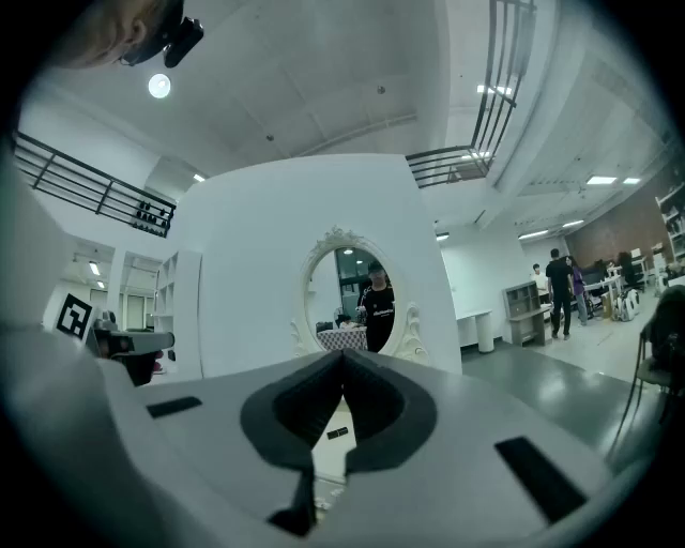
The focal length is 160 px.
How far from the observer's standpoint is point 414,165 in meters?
2.450

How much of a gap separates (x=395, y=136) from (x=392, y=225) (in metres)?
4.773

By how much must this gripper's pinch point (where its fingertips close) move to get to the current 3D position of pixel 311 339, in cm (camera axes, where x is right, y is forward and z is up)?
(-14.9, 65.6, -28.4)

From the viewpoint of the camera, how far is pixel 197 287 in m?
1.274

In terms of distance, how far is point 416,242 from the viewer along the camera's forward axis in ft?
2.298

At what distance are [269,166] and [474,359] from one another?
390.4 cm

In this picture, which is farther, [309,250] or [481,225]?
[481,225]

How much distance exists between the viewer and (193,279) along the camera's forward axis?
1.249 meters

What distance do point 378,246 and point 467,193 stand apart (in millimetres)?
2586

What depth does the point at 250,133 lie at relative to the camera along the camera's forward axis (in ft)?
10.628

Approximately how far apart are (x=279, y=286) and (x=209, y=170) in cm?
496.4

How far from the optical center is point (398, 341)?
60.8 centimetres

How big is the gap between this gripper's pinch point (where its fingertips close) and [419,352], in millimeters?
635

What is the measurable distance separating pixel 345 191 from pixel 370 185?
14.9cm

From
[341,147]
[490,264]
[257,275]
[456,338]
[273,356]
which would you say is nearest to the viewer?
[456,338]

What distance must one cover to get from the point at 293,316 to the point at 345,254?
41.9cm

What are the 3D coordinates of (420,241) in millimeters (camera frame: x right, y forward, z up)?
(354, 697, 143)

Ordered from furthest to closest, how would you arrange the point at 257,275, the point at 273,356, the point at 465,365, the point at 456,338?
the point at 465,365 > the point at 257,275 > the point at 273,356 > the point at 456,338

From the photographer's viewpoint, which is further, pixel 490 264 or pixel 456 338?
pixel 490 264

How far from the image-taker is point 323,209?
88.3cm

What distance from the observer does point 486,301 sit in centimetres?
260.5

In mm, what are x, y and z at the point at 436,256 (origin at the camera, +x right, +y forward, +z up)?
(416, 665, 72)

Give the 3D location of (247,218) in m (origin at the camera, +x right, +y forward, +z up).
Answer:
(-0.735, 1.107, 0.412)

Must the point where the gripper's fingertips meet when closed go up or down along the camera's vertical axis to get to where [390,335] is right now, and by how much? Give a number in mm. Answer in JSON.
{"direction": "down", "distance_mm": 209}

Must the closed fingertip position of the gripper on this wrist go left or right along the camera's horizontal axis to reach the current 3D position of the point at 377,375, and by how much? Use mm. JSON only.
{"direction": "right", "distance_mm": 25}

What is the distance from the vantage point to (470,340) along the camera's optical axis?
2649 millimetres

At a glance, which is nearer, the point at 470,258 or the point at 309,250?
the point at 309,250
